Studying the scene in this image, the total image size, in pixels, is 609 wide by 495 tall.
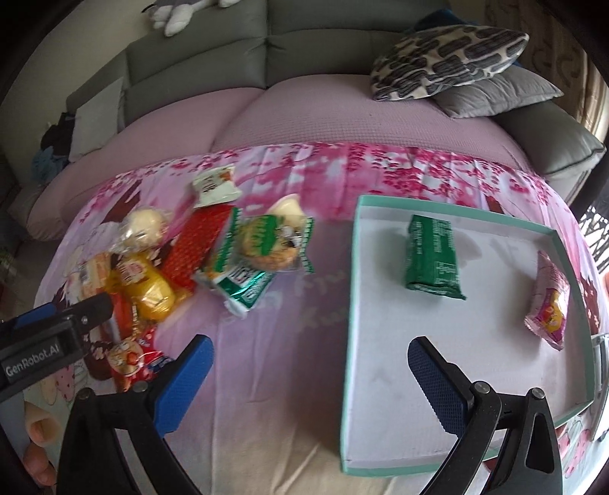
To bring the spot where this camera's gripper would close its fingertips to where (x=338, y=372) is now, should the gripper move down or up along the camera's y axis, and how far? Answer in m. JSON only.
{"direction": "down", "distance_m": 0.042}

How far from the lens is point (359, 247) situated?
217 mm

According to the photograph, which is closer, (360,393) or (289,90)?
(360,393)

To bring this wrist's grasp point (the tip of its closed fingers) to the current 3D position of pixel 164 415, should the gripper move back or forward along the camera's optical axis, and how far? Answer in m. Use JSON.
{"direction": "back", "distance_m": 0.073}

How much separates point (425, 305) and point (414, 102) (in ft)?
1.53

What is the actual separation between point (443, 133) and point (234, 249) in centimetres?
42.5

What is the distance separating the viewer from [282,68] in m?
0.64

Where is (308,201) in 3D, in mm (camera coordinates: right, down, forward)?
(0, -77, 259)

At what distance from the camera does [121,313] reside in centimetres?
15.4

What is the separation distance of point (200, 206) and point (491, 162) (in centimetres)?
48.0

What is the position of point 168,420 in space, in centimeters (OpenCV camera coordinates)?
(-4.9, 5.3, 5.8)

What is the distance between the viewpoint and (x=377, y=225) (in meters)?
0.23

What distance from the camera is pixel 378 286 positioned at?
195mm

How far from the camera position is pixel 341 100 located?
0.41 meters

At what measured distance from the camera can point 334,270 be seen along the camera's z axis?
8.27 inches

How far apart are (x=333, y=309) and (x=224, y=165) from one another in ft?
0.90

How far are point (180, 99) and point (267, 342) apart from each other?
1049mm

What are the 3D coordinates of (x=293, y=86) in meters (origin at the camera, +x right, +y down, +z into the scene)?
(-0.046, -0.545, 0.543)

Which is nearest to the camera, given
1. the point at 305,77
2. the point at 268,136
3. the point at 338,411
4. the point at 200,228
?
the point at 338,411

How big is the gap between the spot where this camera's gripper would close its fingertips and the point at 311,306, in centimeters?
6.4

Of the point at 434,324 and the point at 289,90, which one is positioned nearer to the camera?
the point at 434,324

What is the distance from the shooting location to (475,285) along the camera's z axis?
184 mm

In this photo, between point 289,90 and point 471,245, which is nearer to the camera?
point 471,245

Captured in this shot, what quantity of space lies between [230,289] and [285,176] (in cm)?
17.9

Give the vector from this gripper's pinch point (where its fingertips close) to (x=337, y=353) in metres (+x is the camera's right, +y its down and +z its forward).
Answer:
(0.021, 0.029, 0.043)

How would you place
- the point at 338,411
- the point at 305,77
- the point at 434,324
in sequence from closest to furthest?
1. the point at 338,411
2. the point at 434,324
3. the point at 305,77

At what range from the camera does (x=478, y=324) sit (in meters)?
0.17
